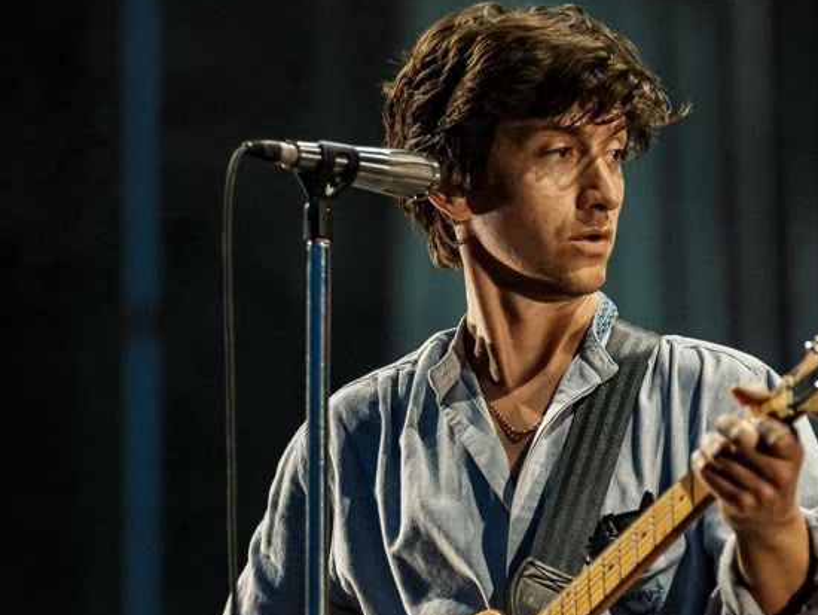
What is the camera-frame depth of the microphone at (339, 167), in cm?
622.5
